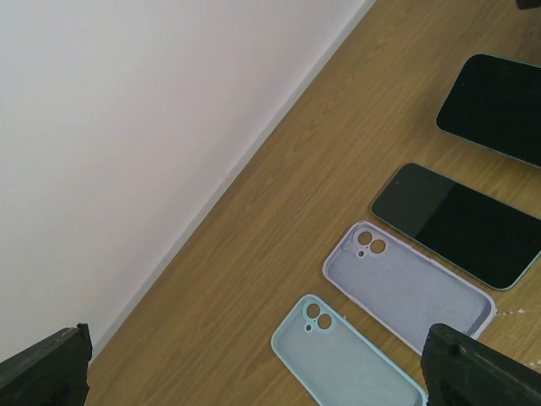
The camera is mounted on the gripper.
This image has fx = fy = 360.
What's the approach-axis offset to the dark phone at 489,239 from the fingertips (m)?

0.204

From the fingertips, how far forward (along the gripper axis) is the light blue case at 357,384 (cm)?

16.1

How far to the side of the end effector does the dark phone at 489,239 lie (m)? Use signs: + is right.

+0.212

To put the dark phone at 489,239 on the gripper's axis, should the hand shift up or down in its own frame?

down

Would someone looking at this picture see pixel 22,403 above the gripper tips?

no

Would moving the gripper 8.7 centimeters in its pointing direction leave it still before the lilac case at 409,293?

yes

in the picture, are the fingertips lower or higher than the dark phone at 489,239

lower

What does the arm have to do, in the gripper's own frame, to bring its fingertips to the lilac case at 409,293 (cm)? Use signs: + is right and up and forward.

(+15.0, -13.4, +20.1)

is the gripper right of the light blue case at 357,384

no

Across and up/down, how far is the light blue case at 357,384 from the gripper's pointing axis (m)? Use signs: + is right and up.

(+0.099, -0.209)

